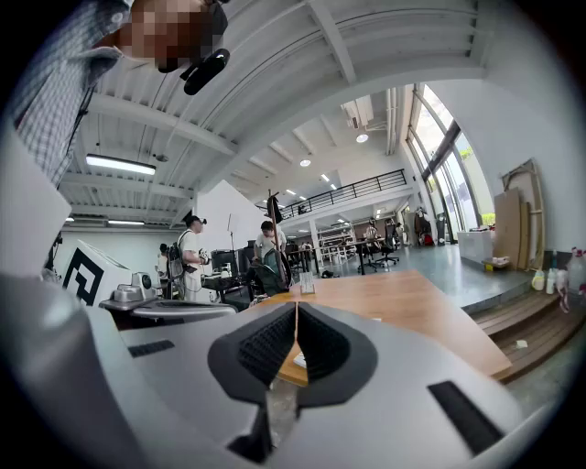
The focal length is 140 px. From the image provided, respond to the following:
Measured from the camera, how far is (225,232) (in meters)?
3.46

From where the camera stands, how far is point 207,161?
2.13 m

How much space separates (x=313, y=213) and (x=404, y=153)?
14.661 feet

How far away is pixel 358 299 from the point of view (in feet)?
2.09

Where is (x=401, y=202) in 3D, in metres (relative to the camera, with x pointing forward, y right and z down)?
(4.904, 4.367, -1.353)

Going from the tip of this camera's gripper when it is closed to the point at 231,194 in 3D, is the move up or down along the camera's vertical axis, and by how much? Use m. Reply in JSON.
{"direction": "up", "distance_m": 1.295}

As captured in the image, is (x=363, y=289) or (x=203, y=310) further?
(x=363, y=289)

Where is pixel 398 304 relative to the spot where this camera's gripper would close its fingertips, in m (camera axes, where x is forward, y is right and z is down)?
(0.360, 0.433, 0.238)

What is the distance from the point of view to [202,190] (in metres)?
2.61

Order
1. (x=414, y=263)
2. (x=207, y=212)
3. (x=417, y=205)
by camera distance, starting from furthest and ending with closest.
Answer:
(x=417, y=205) > (x=207, y=212) > (x=414, y=263)

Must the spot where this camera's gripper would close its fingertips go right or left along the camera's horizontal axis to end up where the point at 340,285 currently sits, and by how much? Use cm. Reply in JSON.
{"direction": "right", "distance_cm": 31.5}

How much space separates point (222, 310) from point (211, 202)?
3.76m

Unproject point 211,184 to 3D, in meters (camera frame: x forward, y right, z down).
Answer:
(2.500, -1.781, -1.049)

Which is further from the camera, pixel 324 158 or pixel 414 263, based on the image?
pixel 324 158

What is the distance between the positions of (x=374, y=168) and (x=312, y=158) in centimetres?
280.7

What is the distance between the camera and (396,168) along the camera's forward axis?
15.473ft

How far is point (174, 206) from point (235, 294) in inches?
130.99

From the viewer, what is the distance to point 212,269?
2.81 meters

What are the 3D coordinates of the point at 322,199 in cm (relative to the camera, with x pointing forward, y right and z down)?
(627.0, 119.9, -167.8)

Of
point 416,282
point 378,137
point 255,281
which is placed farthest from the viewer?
point 378,137

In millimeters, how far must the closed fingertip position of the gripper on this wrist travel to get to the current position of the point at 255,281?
1462

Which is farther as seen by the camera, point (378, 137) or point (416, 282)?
point (378, 137)

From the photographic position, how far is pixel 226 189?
3764 mm

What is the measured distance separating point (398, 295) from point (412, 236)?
5.33m

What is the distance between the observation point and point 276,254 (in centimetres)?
121.1

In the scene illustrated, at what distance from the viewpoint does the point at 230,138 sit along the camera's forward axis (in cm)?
181.1

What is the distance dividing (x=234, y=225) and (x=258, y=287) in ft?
6.41
